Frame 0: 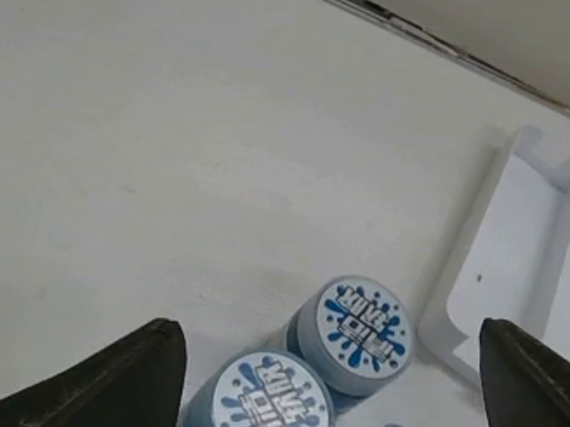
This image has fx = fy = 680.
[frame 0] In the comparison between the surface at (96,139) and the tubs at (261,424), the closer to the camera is the tubs at (261,424).
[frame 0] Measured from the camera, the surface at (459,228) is 0.542 meters away.
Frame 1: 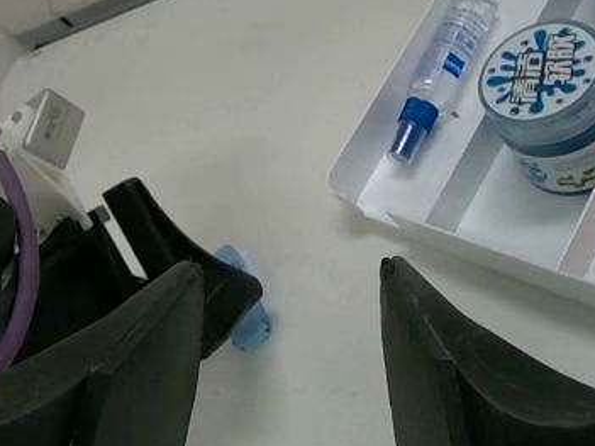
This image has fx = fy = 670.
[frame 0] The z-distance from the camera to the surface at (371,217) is 0.505 meters.
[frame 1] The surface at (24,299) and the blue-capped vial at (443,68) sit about 0.282 meters from each other.
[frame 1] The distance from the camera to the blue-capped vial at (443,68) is 0.418 meters.
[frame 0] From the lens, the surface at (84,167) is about 0.425 meters away.
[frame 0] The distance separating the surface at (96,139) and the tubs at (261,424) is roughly 0.222 meters.
